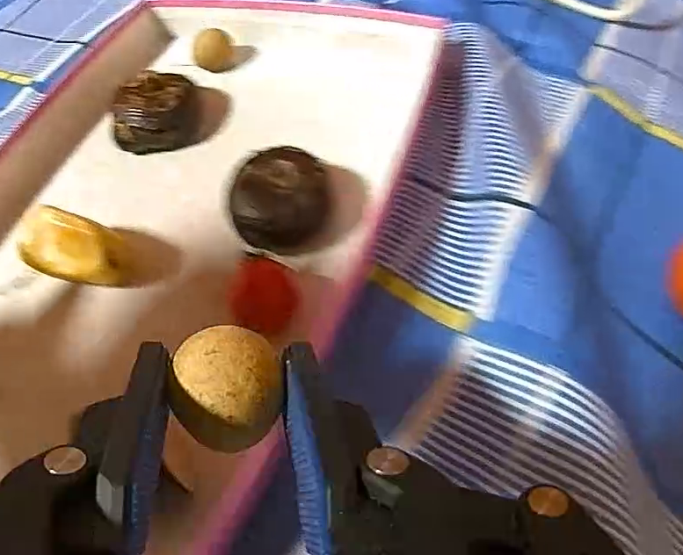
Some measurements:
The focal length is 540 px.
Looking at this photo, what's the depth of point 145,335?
19.4 centimeters
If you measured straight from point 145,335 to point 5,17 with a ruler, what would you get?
39.6 centimeters
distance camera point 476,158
21.3 centimeters
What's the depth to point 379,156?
23.0 centimeters
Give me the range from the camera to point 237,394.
10.3 centimeters
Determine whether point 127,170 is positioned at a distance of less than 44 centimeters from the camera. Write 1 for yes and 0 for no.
1
